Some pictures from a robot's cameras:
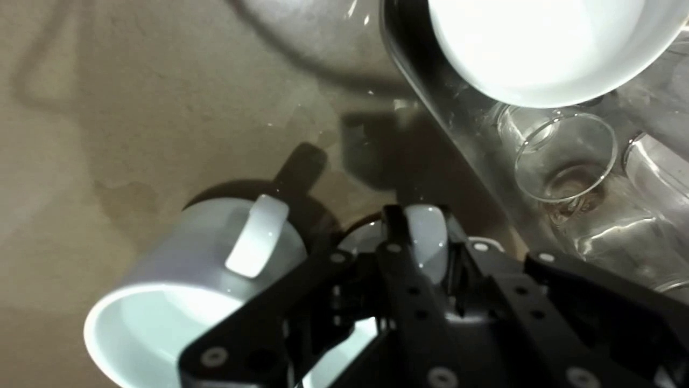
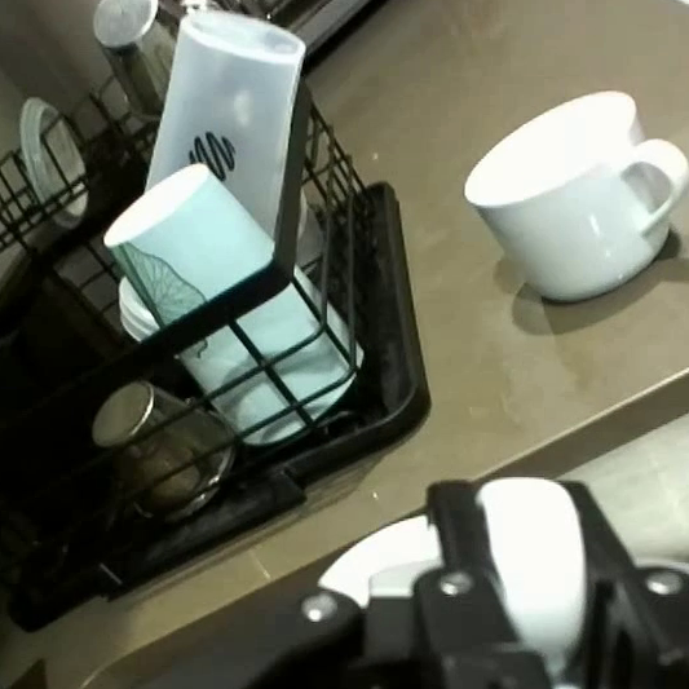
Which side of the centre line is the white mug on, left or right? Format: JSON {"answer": "right"}
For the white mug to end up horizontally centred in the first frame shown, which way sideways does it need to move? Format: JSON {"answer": "right"}
